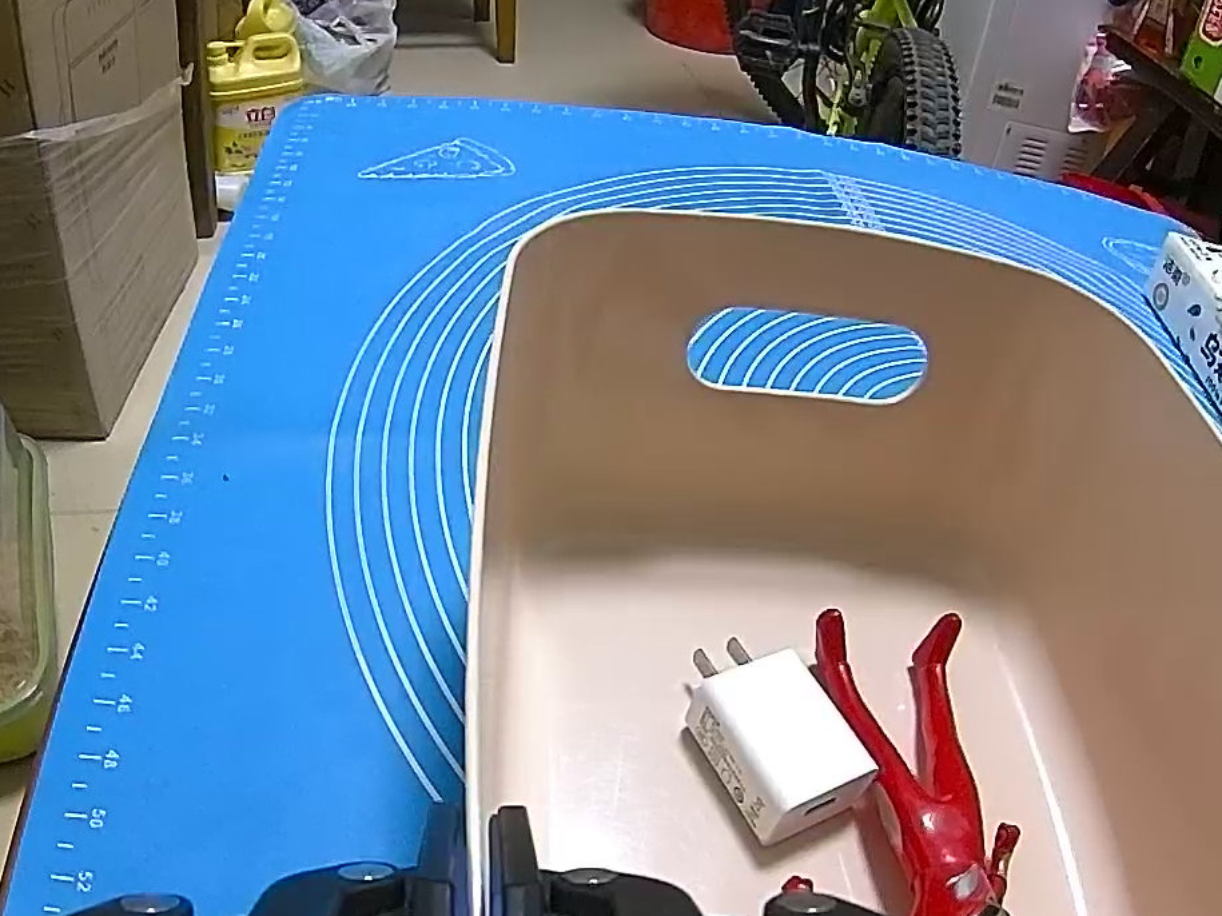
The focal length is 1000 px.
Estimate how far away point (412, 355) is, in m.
0.409
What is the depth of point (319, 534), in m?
0.340
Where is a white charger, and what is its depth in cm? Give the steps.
Location: (764, 727)
Edges: (712, 768), (827, 695)
Apparent size = √((827 − 712)² + (768 − 695)²) = 136 px
Physical size ≈ 3.9 cm
Distance from the camera = focal length × physical size / apparent size = 1000 × 3.9 / 136 = 28.7 cm
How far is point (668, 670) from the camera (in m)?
0.308
